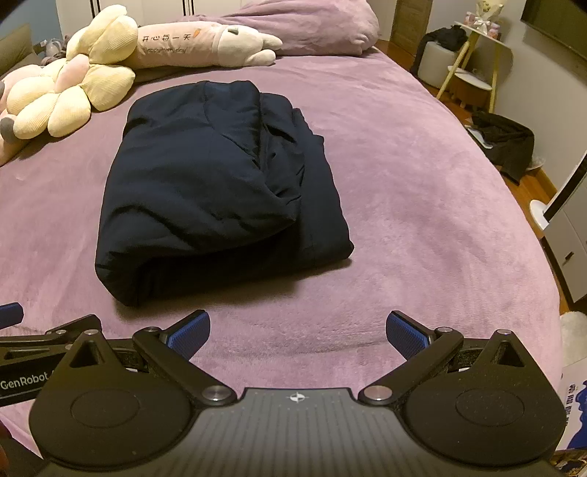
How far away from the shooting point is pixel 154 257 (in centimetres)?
22.1

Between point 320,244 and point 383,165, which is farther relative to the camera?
point 383,165

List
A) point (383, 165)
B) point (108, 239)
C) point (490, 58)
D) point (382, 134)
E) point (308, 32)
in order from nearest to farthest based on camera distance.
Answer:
point (108, 239) < point (383, 165) < point (382, 134) < point (308, 32) < point (490, 58)

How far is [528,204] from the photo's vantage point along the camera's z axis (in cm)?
115.8

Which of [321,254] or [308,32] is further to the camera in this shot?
[308,32]

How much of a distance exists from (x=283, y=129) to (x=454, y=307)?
29.2 centimetres

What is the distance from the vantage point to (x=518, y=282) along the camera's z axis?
0.278 meters

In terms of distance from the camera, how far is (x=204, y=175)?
0.231 metres

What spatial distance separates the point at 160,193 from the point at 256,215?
9.5 centimetres

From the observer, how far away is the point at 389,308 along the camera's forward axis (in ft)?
0.875

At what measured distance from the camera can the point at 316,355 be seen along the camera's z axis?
0.241 m

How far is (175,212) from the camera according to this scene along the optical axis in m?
0.219

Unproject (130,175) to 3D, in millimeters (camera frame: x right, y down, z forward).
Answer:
(-172, -76, 238)

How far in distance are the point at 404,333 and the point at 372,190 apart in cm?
29.1

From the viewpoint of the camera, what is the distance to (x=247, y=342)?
24.6 centimetres

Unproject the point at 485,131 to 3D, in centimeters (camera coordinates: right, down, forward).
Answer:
(124.6, -77.5, 135.5)

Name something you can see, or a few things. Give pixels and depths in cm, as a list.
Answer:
- long pink pillow [191,46]: 56.7 cm
- floor [521,190]: 121.4 cm
- stool [438,61]: 160.5 cm
- small table [473,80]: 143.5 cm
- purple pillow [312,26]: 64.7 cm

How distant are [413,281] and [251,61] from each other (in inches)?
28.15
